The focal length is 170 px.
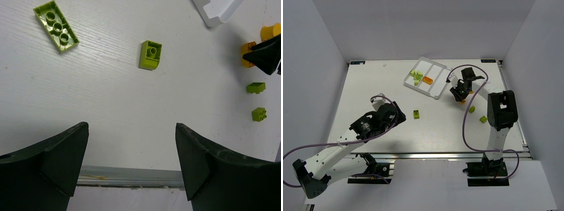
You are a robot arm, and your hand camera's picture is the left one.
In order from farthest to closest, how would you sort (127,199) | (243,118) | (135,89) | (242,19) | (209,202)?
1. (243,118)
2. (242,19)
3. (127,199)
4. (135,89)
5. (209,202)

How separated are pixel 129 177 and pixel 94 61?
0.796 ft

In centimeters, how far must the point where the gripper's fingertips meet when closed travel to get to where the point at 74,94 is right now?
17.7

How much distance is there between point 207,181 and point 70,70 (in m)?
0.264

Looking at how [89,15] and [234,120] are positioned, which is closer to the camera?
[89,15]

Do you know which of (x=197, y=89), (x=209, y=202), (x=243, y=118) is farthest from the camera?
(x=243, y=118)

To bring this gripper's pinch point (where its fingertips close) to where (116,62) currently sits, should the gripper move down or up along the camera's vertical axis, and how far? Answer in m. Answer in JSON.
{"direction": "up", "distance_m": 0.098}

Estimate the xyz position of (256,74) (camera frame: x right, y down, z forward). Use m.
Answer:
(0.343, -0.094, 0.491)

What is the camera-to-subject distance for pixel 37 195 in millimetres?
76

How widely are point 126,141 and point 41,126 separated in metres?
0.154

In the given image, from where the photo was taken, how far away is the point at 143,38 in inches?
12.90

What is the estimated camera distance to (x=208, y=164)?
79 mm

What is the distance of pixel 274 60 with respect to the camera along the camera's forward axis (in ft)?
1.184

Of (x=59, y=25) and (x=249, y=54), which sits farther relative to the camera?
(x=249, y=54)

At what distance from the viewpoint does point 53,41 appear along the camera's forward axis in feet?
0.870

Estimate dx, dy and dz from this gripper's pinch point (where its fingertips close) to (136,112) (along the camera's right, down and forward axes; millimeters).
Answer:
(4, -6, 195)

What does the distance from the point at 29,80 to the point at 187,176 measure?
26.0 centimetres

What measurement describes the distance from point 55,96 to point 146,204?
29.6 cm

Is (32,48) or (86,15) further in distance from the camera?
(86,15)

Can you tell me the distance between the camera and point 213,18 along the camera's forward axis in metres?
0.362

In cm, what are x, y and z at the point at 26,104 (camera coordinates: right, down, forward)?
(-17.0, -0.4, 26.2)

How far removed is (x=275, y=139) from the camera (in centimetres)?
58.9

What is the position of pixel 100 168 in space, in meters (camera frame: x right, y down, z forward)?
(-0.071, 0.117, 0.330)

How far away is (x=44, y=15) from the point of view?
24.6cm

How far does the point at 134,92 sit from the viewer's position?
1.104 ft

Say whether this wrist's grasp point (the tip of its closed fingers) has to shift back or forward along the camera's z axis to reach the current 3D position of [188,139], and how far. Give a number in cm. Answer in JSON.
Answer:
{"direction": "back", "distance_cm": 4.1}

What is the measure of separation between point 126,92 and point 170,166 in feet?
0.682
